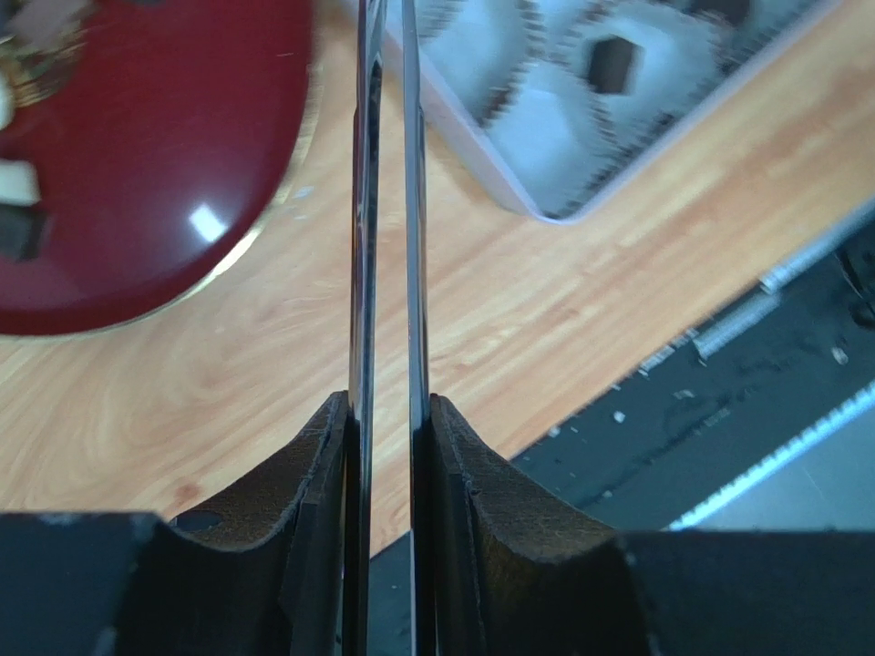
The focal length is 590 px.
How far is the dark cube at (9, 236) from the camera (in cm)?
28.9
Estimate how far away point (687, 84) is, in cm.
29.6
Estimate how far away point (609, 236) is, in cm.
34.8
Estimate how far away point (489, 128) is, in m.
0.290
